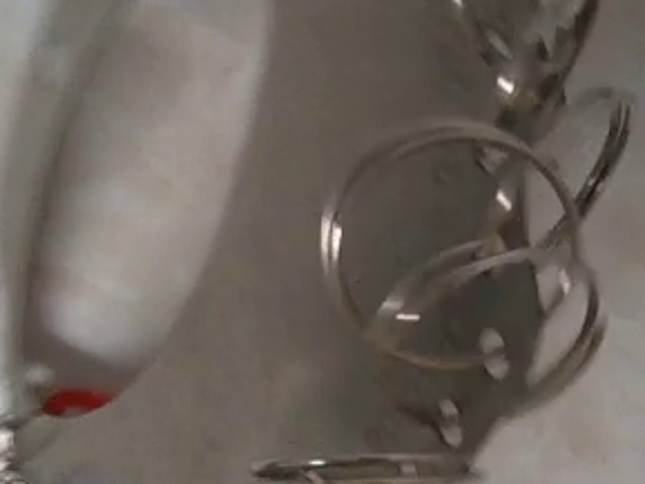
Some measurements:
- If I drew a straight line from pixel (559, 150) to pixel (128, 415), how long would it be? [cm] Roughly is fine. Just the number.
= 11
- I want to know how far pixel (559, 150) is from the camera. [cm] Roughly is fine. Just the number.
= 19
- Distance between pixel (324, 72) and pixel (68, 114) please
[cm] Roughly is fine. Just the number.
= 6
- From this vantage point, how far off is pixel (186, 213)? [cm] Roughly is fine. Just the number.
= 20
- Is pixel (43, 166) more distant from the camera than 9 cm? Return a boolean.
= true
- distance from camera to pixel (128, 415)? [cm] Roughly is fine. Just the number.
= 20
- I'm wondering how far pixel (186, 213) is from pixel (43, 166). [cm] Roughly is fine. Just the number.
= 3
